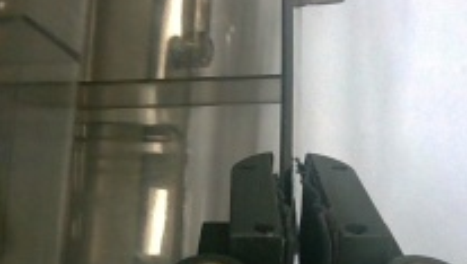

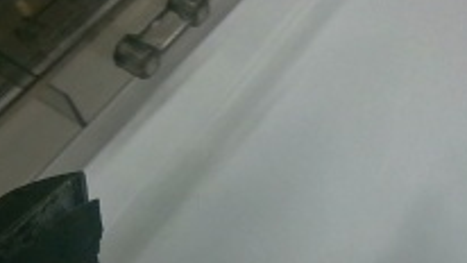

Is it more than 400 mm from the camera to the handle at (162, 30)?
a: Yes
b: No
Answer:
b
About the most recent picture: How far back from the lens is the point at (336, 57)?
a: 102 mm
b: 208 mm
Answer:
b
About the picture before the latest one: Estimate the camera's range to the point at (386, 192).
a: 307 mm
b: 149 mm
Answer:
b
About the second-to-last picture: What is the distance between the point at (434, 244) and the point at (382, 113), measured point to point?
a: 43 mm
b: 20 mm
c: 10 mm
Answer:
a
